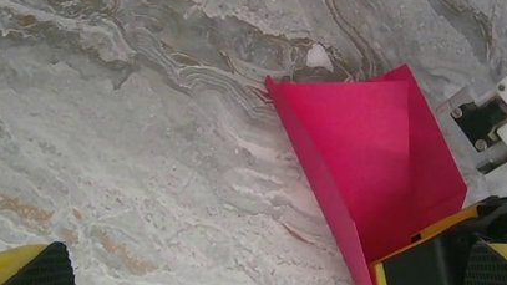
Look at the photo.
### I need to line up with the paper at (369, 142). How far sideways? (Unit: m) Round it.
right by 0.06

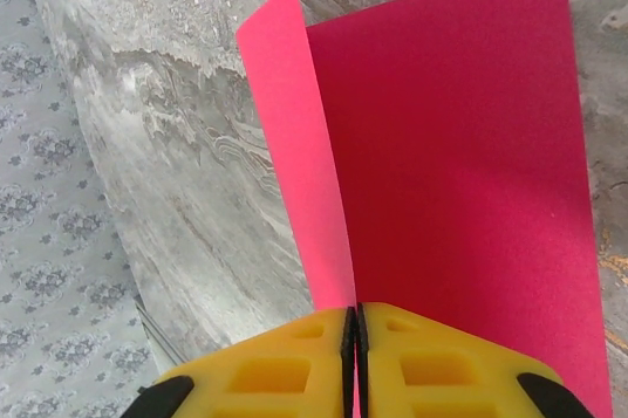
### I need to line up with the paper at (441, 88). How far sideways? (Unit: m) Round it.
right by 0.02

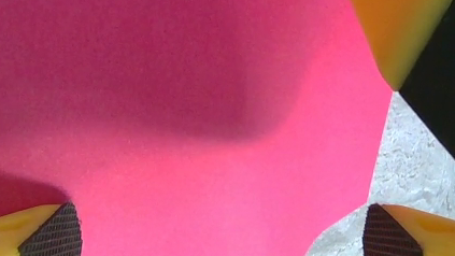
### I need to line up with the pink paper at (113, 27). How far sideways? (Unit: m) Round it.
left by 0.02

